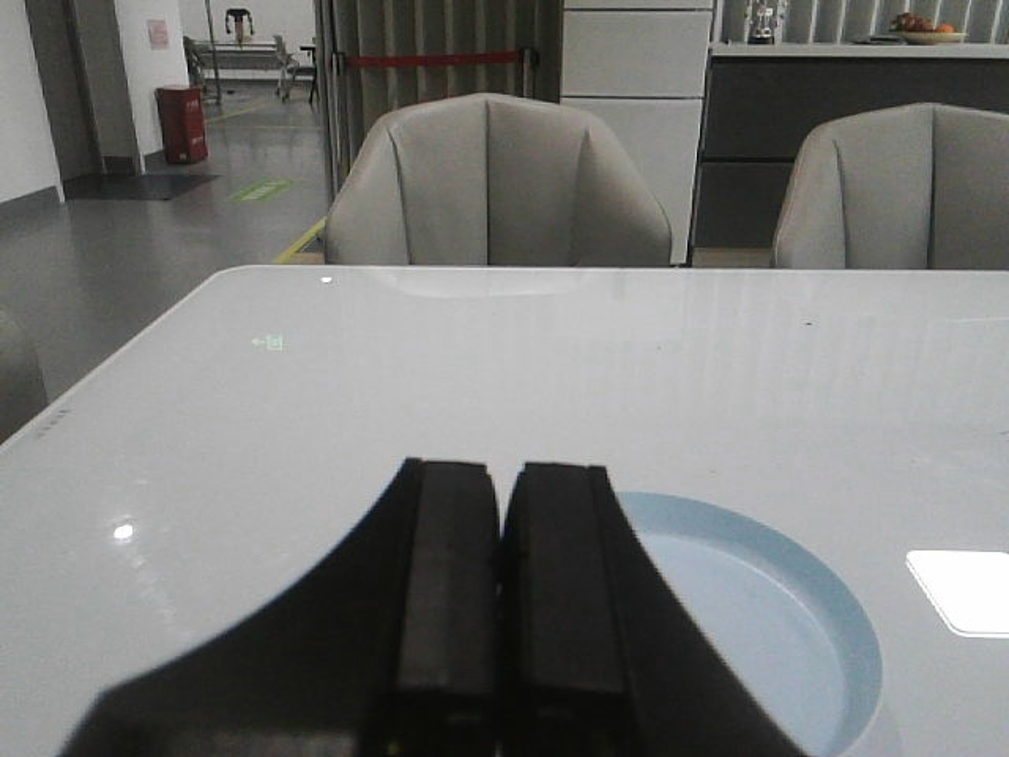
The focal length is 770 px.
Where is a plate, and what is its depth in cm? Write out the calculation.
Position in the image: (774, 615)
Edges: (691, 500), (868, 728)
Size in the image = √((868 - 691)² + (728 - 500)²) = 289 px
Actual size ≈ 13.6 cm
Distance from the camera = focal length · actual size / size in the image = 770 · 13.6 / 289 = 36.2 cm
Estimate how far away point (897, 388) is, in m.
0.597
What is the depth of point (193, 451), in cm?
51.3
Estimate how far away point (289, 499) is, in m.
0.462
